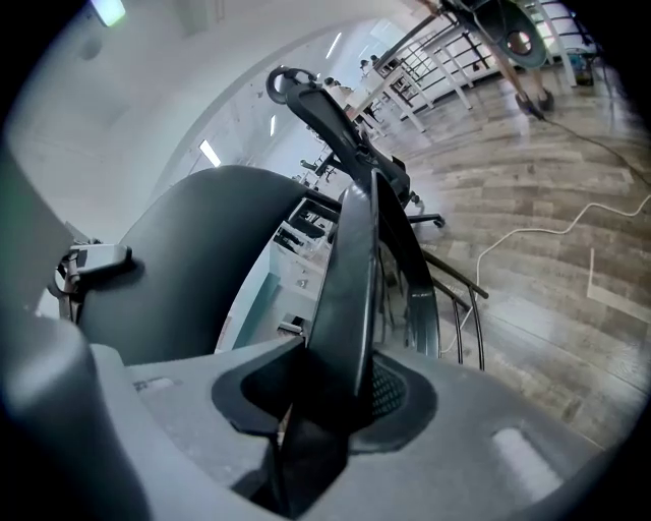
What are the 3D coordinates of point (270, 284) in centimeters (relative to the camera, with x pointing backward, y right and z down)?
(-25.9, -10.2, 4.1)

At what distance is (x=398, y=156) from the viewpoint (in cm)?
163.7

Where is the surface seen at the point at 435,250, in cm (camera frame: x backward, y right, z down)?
(-76.9, 61.7, -6.1)

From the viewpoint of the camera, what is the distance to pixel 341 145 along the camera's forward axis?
1.643 feet

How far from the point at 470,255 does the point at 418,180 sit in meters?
0.890

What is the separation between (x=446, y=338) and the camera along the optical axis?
1.783 feet

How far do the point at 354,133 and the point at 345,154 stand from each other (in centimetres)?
25.4

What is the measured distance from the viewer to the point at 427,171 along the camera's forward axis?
3.555 ft

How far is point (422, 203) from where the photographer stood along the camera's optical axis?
1010mm

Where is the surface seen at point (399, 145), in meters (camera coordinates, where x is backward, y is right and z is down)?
(-1.751, 1.013, -1.660)

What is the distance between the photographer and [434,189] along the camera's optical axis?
3.105ft

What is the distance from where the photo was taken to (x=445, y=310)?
605 millimetres

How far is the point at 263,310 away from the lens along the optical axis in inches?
10.48

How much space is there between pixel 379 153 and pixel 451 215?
1.879ft

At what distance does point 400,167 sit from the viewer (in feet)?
2.305

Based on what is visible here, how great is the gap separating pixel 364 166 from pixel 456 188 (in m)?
0.717

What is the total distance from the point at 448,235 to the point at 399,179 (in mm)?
436
